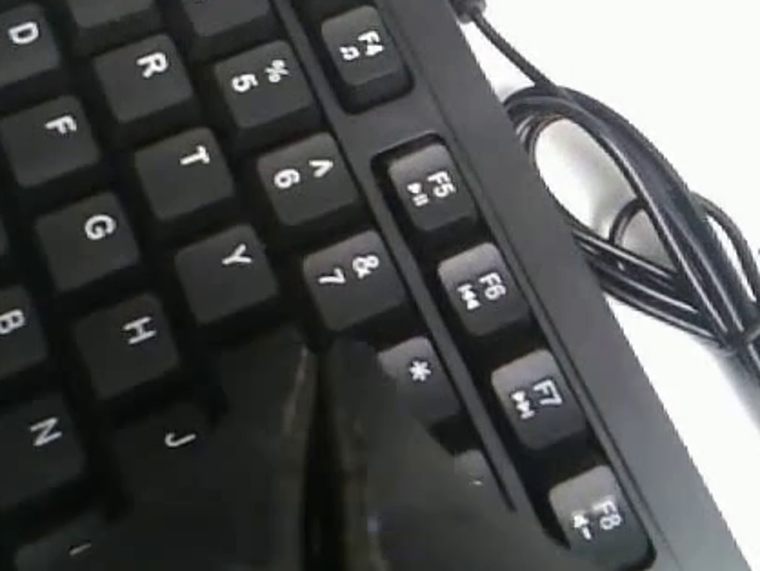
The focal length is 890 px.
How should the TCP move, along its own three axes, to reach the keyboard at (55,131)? Left 1.7 in; up 1.3 in; forward 1.8 in.
